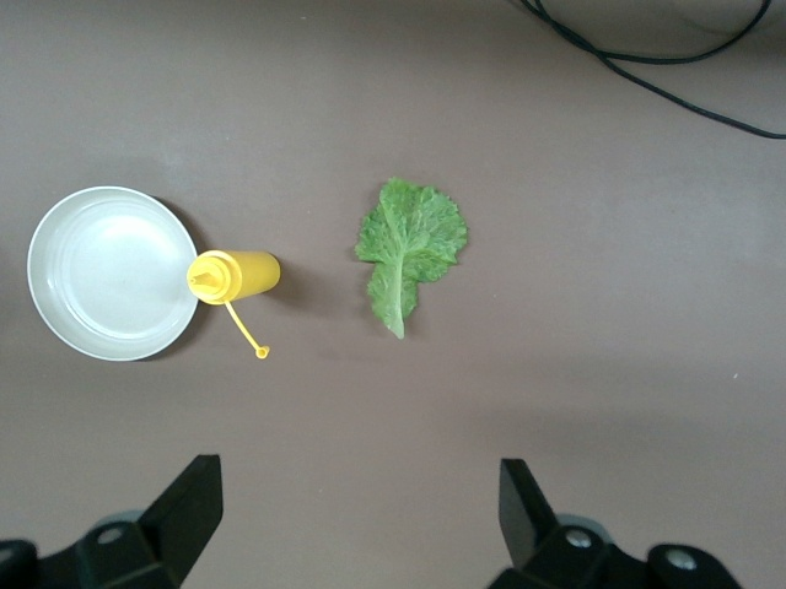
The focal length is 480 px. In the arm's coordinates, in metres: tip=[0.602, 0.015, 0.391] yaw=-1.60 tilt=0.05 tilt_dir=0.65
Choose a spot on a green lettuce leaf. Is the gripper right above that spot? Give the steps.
Green lettuce leaf: at (413, 233)
Spot straight below the gripper: (394, 324)
Error right in the picture ≈ 0.022 m
Error up in the picture ≈ 0.101 m
Picture right, in the arm's axes = (cos(yaw), sin(yaw)) = (cos(-1.60), sin(-1.60)) = (-0.029, -1.000)
Picture up, in the arm's axes = (-sin(yaw), cos(yaw)) = (1.000, -0.029)
Move = error right × picture right + error up × picture up = 0.022 × (-0.029, -1.000) + 0.101 × (1.000, -0.029) = (0.100, -0.025) m
New position = tip + move = (0.602, 0.015) + (0.100, -0.025) = (0.702, -0.010) m
Length of the move = √(0.100² + (-0.025)²) = 0.103 m
Lined up (within 0.02 m)? 0.103 ≥ 0.02, so no
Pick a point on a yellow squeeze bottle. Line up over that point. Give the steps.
Yellow squeeze bottle: at (222, 276)
Spot straight below the gripper: (394, 324)
Error right in the picture ≈ -0.143 m
Error up in the picture ≈ 0.059 m
Picture right, in the arm's axes = (cos(yaw), sin(yaw)) = (cos(-1.60), sin(-1.60)) = (-0.029, -1.000)
Picture up, in the arm's axes = (-sin(yaw), cos(yaw)) = (1.000, -0.029)
Move = error right × picture right + error up × picture up = -0.143 × (-0.029, -1.000) + 0.059 × (1.000, -0.029) = (0.063, 0.141) m
New position = tip + move = (0.602, 0.015) + (0.063, 0.141) = (0.665, 0.156) m
Length of the move = √(0.063² + 0.141²) = 0.154 m
Lined up to begin with (within 0.02 m)? 0.154 ≥ 0.02, so no
